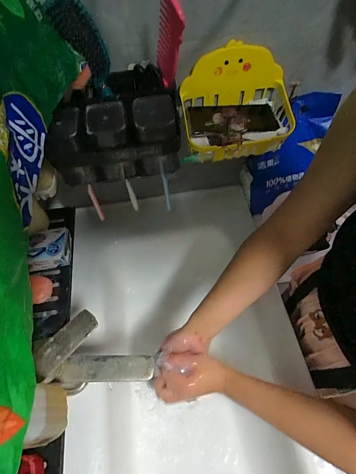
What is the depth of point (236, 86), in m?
0.438
